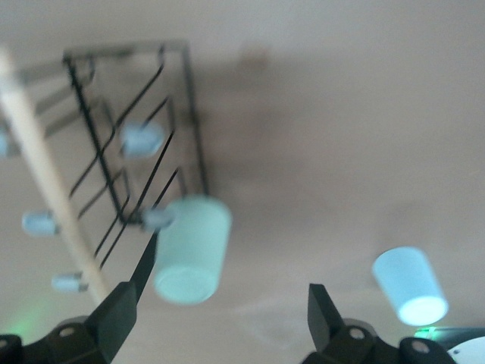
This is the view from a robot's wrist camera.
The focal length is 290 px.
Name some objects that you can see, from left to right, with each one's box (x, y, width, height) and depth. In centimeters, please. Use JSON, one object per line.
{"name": "black wire dish rack", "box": [15, 40, 194, 228], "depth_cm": 32.8}
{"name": "light blue cup", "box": [154, 195, 78, 110], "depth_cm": 26.4}
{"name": "light blue cup", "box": [373, 246, 76, 80], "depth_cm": 39.0}

